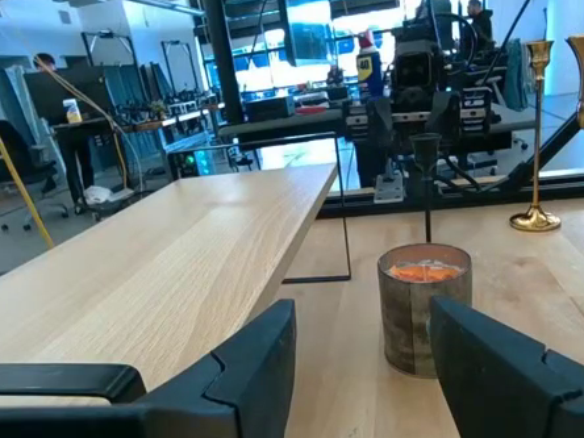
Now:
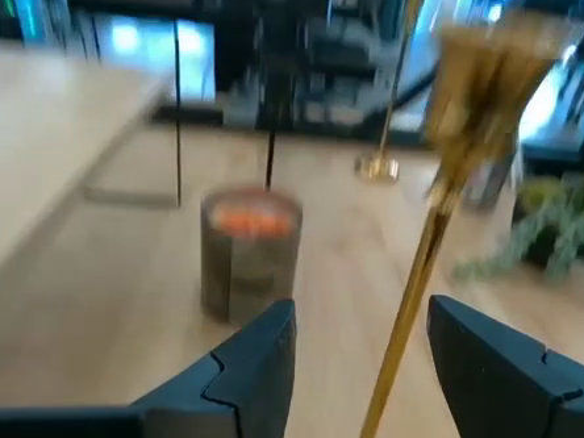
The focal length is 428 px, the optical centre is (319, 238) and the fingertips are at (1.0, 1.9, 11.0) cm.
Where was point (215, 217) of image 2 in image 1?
[390, 269]
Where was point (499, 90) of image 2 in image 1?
out of view
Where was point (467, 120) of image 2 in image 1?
out of view
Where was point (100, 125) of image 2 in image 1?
[295, 209]
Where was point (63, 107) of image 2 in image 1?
[265, 204]
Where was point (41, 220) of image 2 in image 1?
[266, 286]
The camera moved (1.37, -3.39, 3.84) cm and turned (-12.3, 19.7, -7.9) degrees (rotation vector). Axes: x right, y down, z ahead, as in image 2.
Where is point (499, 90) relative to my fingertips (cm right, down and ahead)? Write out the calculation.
Same point in image 1: out of view, so can't triangulate
Depth ~ 9.7 cm
Right of the camera = (x - centre x) * depth / focal length = (499 - 319) * 9.7 / 428 = 4.1 cm
Down from the camera = (y - centre y) * depth / focal length = (90 - 238) * 9.7 / 428 = -3.4 cm
Offset = (right, down, depth) - fingertips = (4.1, -3.4, 9.7) - (1.0, 1.9, 11.0) = (3.1, -5.3, -1.3) cm
If I closed now, would that point be between the fingertips? no
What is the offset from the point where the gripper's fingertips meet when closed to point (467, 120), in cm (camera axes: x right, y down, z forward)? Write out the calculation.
Same point in image 1: out of view, so can't triangulate
Depth ~ 10.2 cm
Right of the camera = (x - centre x) * depth / focal length = (467 - 319) * 10.2 / 428 = 3.5 cm
Down from the camera = (y - centre y) * depth / focal length = (120 - 238) * 10.2 / 428 = -2.8 cm
Offset = (right, down, depth) - fingertips = (3.5, -2.8, 10.2) - (1.0, 1.9, 11.0) = (2.5, -4.7, -0.8) cm
If I closed now, would that point be between the fingertips? no
